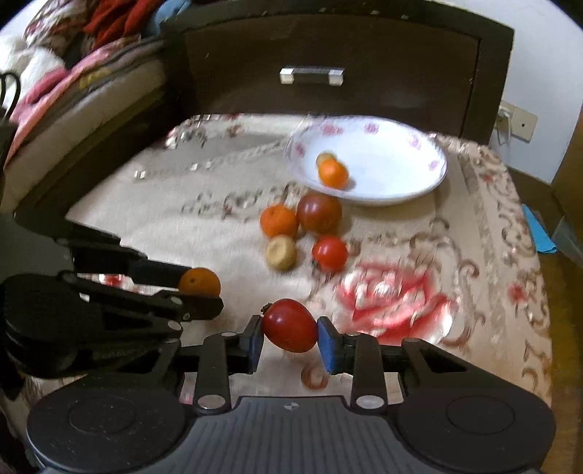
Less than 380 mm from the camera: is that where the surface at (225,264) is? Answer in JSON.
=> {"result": true}
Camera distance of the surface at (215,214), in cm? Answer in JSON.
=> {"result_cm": 28.6}
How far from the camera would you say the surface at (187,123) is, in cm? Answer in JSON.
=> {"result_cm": 43.8}
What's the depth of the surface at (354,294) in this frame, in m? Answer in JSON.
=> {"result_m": 0.209}
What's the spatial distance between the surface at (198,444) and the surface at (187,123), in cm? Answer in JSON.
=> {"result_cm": 52.3}
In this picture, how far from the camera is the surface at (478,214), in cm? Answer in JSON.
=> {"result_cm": 24.5}
